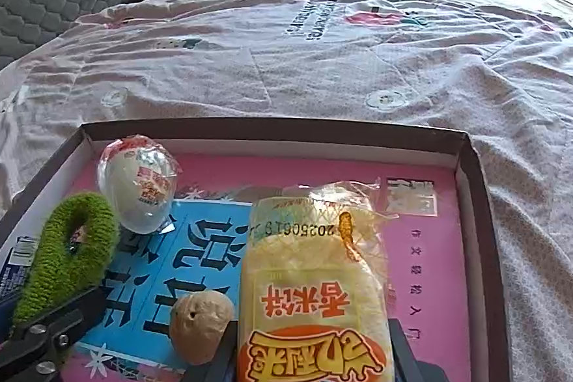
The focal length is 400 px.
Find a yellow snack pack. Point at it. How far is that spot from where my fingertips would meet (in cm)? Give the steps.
Where the fingertips would meet: at (319, 338), depth ≈ 12.9 cm
Yellow snack pack: at (317, 371), depth ≈ 9.1 cm
Forward = object depth - fingertip depth = 9.1 - 12.9 = -3.8 cm
Right of the fingertips ≈ -0.1 cm
Down from the fingertips ≈ -0.2 cm
Total distance = √(forward² + right² + down²) = √((-3.8)² + (-0.1)² + (-0.2)²) = 3.8 cm
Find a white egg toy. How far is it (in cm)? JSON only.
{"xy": [136, 168], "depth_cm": 21.5}
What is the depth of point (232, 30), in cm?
48.0
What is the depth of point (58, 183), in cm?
26.9
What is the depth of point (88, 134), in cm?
29.6
